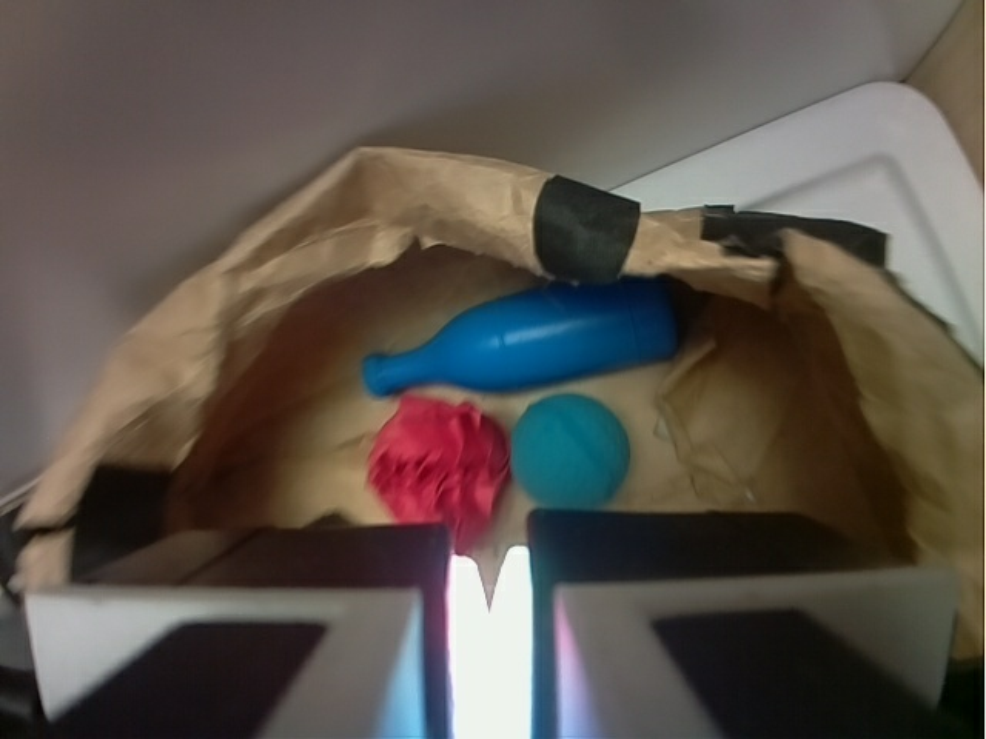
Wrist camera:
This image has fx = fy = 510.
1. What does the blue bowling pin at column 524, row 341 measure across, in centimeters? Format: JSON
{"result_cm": 3.2}
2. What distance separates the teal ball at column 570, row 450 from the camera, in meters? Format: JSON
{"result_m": 0.164}
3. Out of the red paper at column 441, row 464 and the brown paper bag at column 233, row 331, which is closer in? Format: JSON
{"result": "brown paper bag"}
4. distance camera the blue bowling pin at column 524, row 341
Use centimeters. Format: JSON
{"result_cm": 17.0}
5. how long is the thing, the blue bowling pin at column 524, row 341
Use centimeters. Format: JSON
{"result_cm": 11.1}
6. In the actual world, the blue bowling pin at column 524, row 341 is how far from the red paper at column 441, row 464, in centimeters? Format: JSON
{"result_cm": 4.9}
